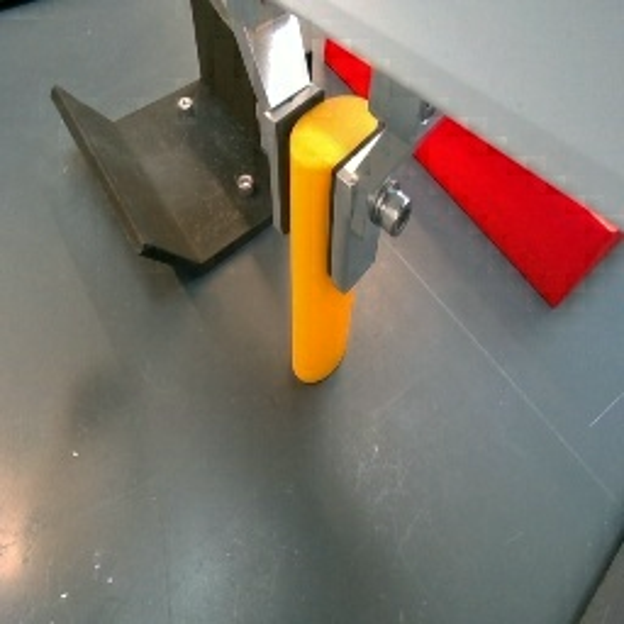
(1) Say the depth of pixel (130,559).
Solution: Approximately 0.158 m.
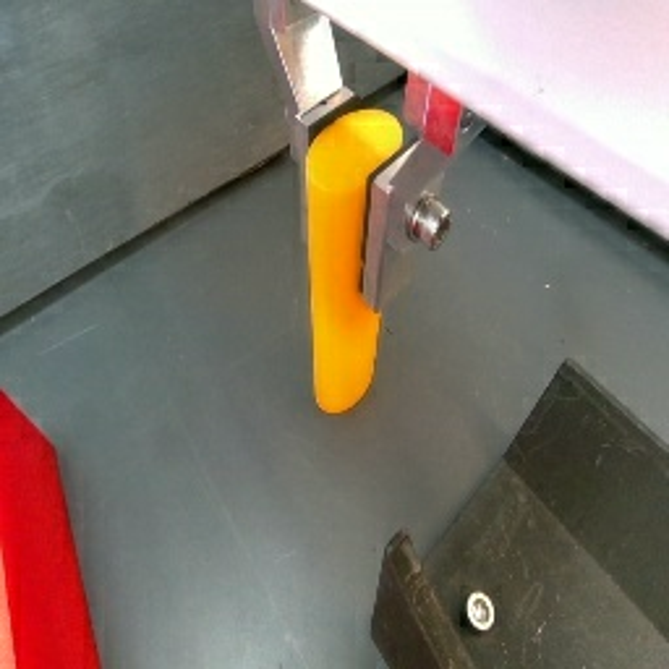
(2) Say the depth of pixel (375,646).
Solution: Approximately 0.148 m.
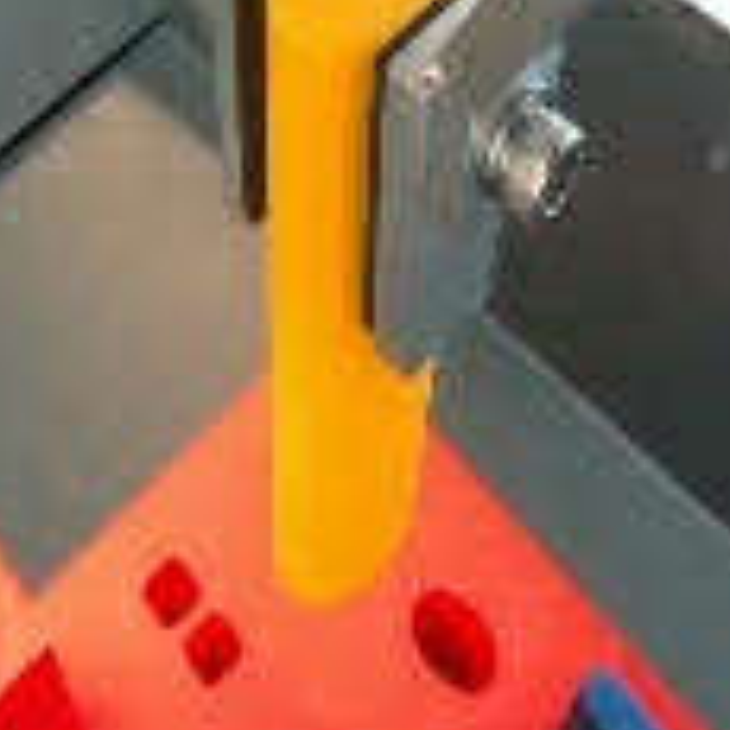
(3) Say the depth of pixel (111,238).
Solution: Approximately 0.530 m.
